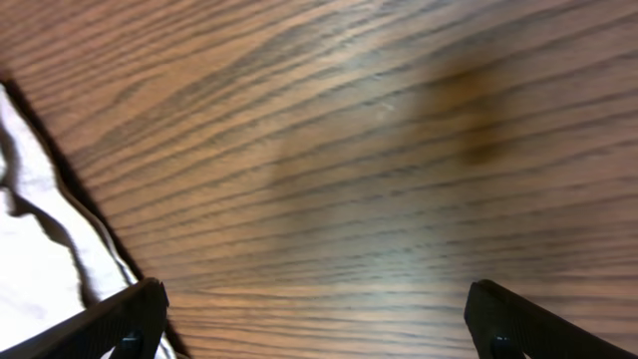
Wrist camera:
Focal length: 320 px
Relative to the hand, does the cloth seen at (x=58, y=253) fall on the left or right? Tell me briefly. Pretty sure it's left.
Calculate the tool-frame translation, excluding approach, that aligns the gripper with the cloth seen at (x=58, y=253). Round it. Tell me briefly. Move the gripper 17 cm left and 6 cm down.
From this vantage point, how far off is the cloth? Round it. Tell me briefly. Around 21 cm.
